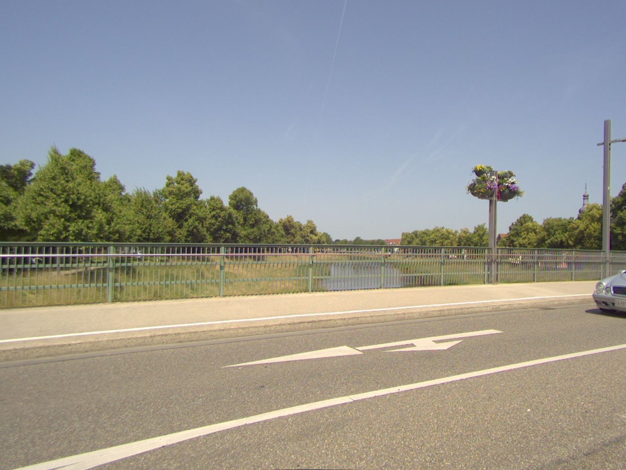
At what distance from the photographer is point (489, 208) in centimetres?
1407

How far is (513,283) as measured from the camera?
13366 millimetres

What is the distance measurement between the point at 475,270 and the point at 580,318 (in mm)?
5851

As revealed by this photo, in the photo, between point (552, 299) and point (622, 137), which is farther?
point (622, 137)

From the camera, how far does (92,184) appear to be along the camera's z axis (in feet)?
106

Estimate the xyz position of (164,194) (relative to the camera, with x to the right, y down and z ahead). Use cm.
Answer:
(-2716, -708, 7073)

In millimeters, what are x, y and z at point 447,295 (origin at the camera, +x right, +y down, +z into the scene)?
(3555, 1542, 10099)

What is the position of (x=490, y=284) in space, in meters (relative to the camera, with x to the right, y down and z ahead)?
(6.03, 1.60, 13.01)

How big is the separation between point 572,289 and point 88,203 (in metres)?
28.7

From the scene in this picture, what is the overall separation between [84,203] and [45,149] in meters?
4.17

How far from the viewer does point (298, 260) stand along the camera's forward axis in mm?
10599

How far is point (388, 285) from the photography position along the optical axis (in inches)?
472

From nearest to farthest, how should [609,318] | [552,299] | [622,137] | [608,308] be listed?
[609,318]
[608,308]
[552,299]
[622,137]

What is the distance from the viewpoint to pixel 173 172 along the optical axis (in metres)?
74.2

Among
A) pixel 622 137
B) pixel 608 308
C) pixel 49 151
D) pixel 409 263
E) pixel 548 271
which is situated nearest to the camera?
pixel 608 308

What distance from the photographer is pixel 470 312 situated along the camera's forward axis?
341 inches

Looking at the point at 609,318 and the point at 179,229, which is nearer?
the point at 609,318

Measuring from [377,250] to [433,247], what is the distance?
243cm

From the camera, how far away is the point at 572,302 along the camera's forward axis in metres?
10.3

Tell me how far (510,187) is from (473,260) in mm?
2949

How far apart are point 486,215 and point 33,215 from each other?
25.7m

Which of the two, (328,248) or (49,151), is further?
(49,151)

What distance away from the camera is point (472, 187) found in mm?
13563
